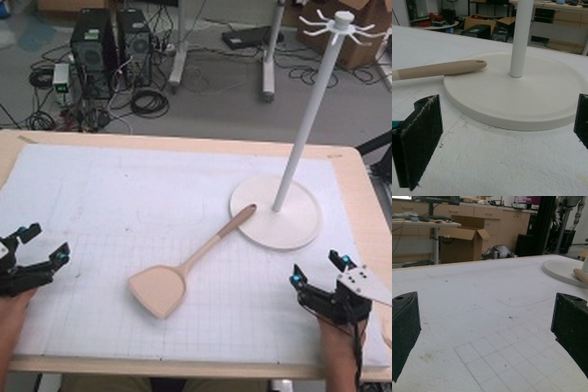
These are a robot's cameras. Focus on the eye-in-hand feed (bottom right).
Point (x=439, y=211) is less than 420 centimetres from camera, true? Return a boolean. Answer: True
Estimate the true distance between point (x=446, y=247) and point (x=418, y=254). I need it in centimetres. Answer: 41.6 centimetres.
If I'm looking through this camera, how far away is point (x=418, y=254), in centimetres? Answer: 214.8 centimetres.
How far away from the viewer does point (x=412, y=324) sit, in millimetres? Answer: 87 millimetres.
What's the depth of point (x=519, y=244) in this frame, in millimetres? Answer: 3325 millimetres.
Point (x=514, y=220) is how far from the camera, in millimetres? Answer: 3273 millimetres.
